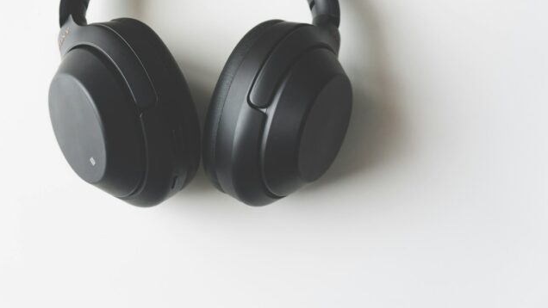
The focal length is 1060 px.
what's the real distance the black ear cup at (x=125, y=113) to the black wireless headphones at (x=152, y=93)
Round it.
About 0.02 m.
What's the camera's distance to the ear cup cushion at (x=165, y=87)? Round it.
About 0.61 m.
Give me the range from the camera to the spot at pixel (x=320, y=80). Round it.
About 0.60 m.
Is the spot at pixel (x=33, y=107) located more distant from the camera compared to the black wireless headphones at (x=152, y=93)? Return a boolean.
True
